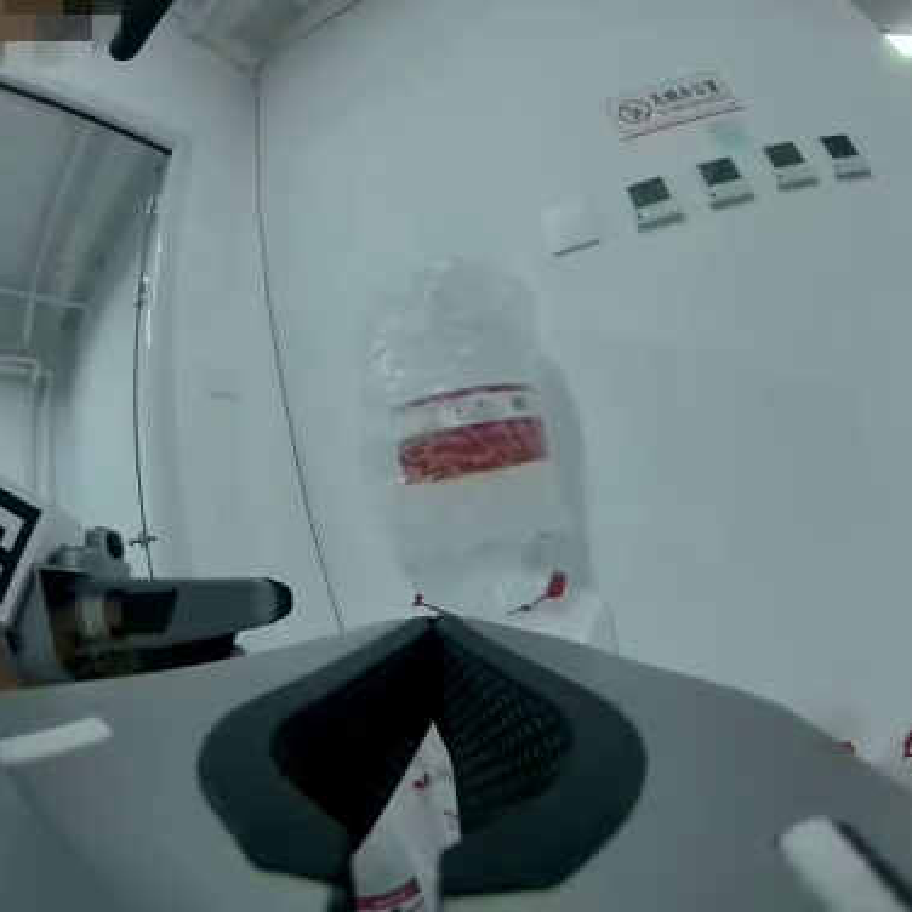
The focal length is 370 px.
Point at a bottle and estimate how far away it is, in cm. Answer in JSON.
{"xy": [462, 474], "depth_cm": 42.5}
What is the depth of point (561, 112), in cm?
65.0
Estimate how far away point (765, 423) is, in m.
0.478
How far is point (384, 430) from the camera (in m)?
0.491
